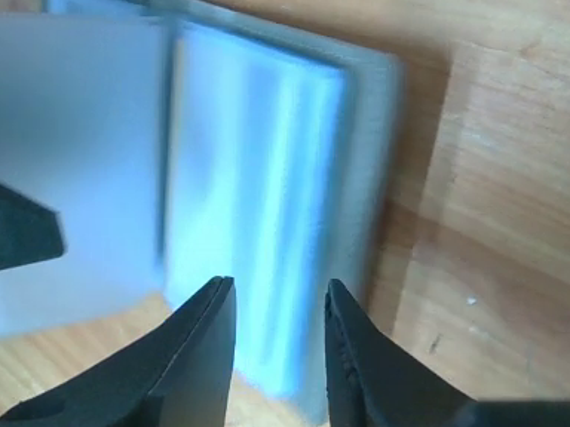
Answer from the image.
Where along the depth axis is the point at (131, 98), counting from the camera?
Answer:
190 millimeters.
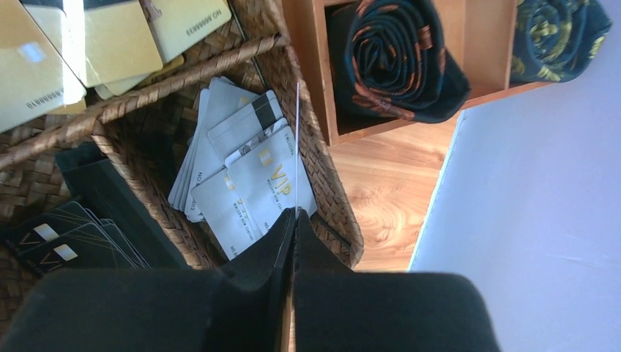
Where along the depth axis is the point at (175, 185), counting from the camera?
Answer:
194 millimeters.
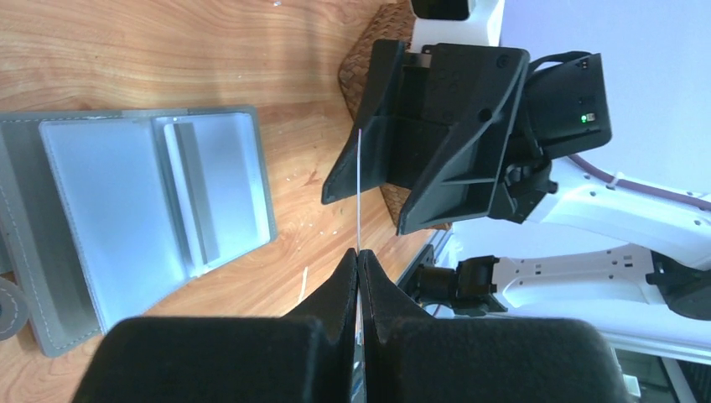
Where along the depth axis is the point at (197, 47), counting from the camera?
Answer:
227 millimeters.
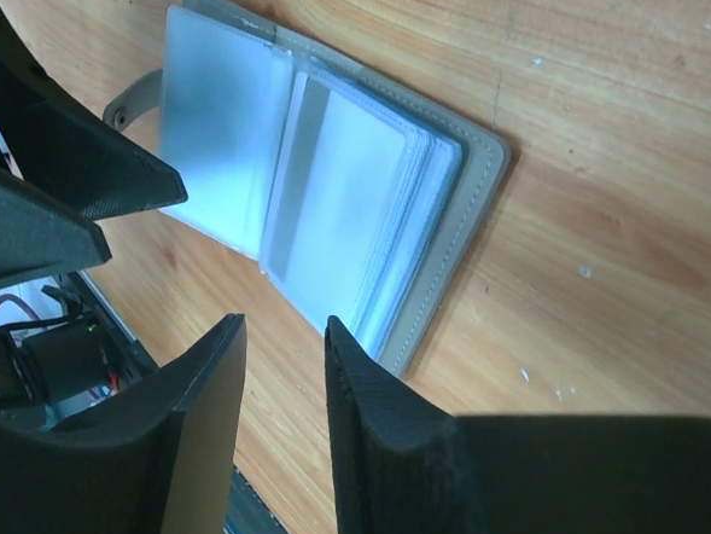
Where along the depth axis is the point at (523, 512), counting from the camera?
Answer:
31 millimeters.
